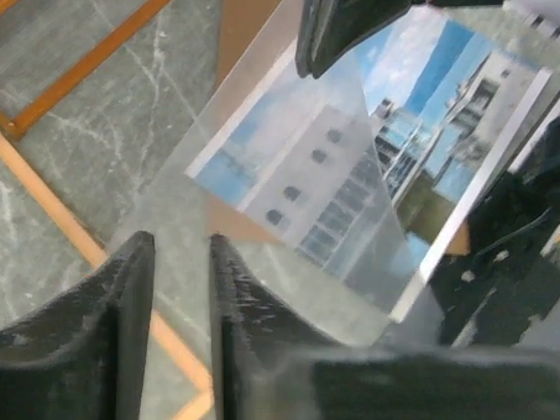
Given the spot at column 354, row 4 and the spot at column 101, row 103, return the one farther from the camera.
The spot at column 101, row 103
please estimate depth for the spot at column 539, row 219
63.5 cm
Of the spot at column 213, row 43 and the spot at column 67, row 253, which sits deeper in the scene?
The spot at column 213, row 43
How far does the camera sit from the spot at column 524, row 177?
61.7 cm
For this image, determine the depth of the spot at column 93, row 174.
63.1 cm
I want to know how far the spot at column 93, row 174 is from the spot at column 524, row 177.
49.1 cm
